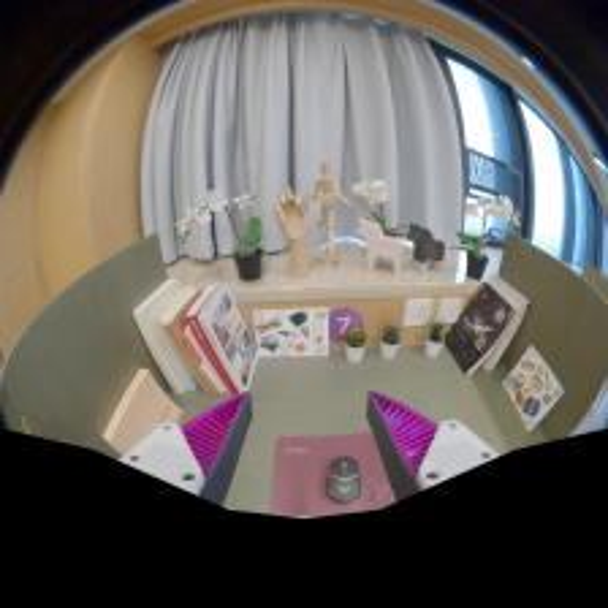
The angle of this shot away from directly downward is 61°.
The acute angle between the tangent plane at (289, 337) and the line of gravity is 10°.
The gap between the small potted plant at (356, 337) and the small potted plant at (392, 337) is 46 mm.
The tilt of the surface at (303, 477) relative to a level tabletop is 0°.
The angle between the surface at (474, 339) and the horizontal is 63°.
